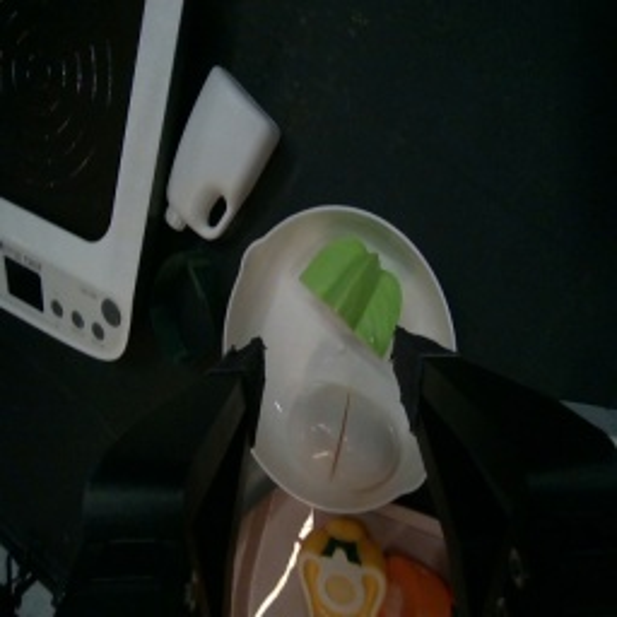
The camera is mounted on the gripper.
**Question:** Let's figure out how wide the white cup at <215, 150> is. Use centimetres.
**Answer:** The white cup at <215, 150>: about 4 centimetres.

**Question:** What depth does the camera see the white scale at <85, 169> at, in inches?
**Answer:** I'd say 8 inches.

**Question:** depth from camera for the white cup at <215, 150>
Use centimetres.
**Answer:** Roughly 20 centimetres from the viewpoint.

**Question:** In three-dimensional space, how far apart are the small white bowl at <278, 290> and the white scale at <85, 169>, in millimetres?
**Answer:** Close to 118 millimetres.

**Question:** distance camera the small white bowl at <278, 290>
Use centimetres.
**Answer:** About 21 centimetres from the camera.

